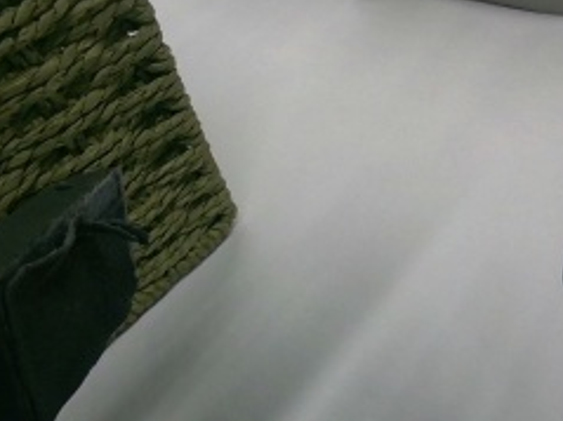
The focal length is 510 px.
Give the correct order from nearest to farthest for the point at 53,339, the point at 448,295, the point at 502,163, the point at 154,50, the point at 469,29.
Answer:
the point at 53,339
the point at 154,50
the point at 448,295
the point at 502,163
the point at 469,29

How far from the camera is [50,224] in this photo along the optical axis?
0.08 metres

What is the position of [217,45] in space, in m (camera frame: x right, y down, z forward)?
(-0.032, -0.084, 0.264)

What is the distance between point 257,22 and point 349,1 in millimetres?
50

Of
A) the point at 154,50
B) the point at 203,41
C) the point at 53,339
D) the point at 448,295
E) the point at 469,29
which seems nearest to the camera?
the point at 53,339

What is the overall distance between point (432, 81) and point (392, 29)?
0.05 meters

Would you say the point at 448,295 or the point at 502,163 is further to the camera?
the point at 502,163

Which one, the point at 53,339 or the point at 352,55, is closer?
the point at 53,339

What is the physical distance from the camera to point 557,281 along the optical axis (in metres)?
0.14

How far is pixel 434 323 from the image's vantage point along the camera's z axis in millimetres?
142

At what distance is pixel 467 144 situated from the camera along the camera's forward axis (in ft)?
0.61

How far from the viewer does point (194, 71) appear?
252mm

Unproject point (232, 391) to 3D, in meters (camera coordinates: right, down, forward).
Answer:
(-0.013, 0.050, 0.141)

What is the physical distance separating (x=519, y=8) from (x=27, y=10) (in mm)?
218

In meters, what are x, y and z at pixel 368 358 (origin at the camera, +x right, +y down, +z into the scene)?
(0.024, 0.041, 0.139)

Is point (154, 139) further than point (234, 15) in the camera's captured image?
No

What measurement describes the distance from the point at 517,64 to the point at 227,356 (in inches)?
6.60

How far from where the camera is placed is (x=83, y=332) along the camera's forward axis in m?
0.08

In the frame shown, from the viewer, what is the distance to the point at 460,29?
23.6 centimetres

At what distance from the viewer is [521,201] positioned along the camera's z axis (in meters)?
0.16

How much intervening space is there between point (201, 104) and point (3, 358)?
178 mm

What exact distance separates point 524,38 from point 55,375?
0.747 feet

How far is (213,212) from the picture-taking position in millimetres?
166
